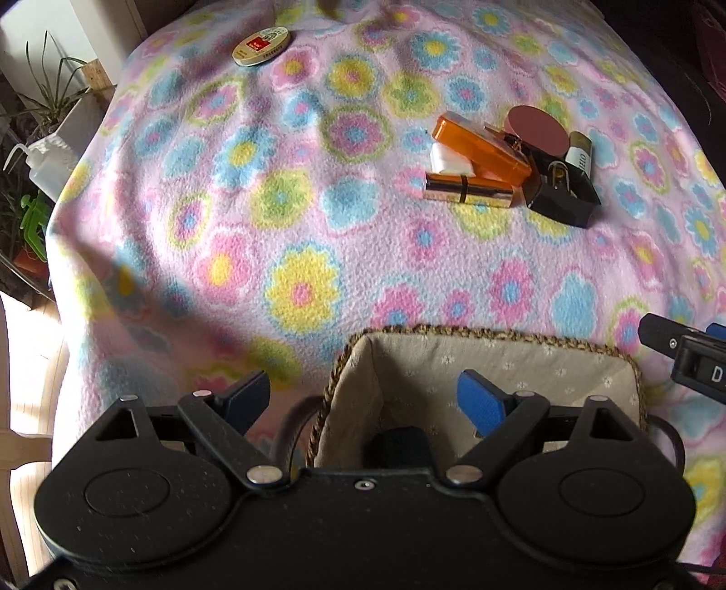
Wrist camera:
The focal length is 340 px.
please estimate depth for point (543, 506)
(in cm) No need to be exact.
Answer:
5
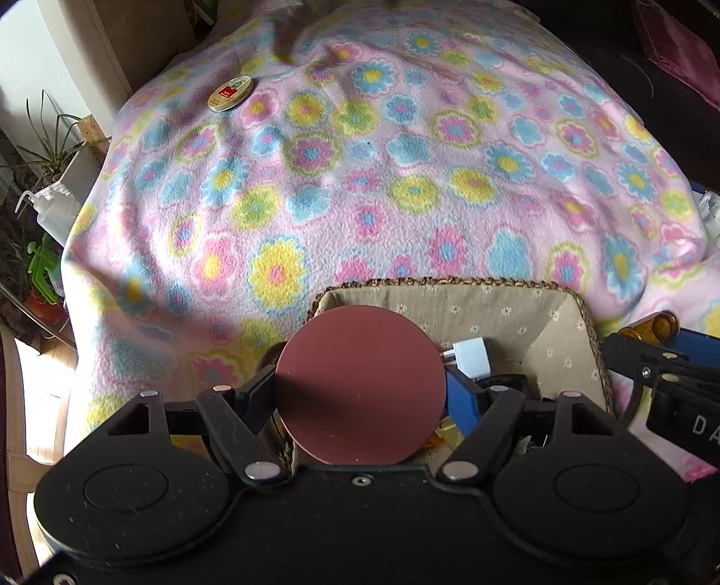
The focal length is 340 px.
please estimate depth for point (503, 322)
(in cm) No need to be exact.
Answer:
28
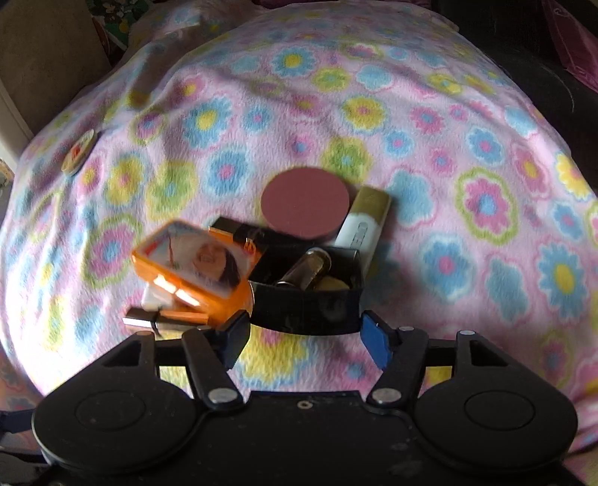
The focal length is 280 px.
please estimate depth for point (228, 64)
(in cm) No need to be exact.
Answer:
33
